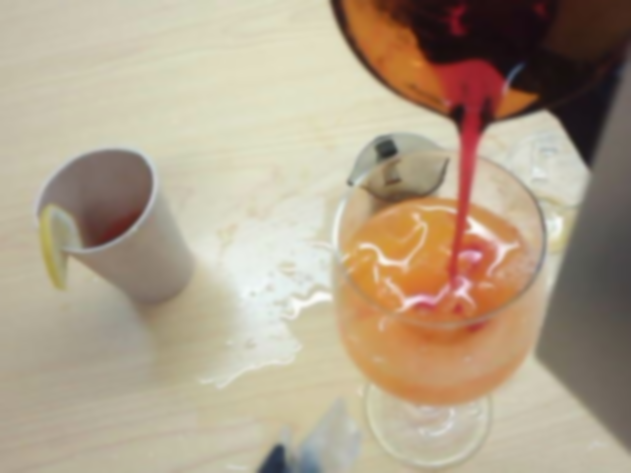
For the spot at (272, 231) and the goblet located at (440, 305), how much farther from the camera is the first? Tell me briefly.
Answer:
By about 234 mm.
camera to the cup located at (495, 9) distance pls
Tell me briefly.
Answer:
102 mm, roughly.
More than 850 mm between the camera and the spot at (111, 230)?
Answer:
Nope.
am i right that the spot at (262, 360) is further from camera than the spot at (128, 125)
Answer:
Nope.
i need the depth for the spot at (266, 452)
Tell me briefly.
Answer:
About 337 mm.
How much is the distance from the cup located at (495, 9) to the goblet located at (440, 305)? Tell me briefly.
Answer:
I get 109 mm.
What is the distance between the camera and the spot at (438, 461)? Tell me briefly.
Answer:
I'd say 318 mm.
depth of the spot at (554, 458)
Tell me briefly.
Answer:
309 mm, roughly.
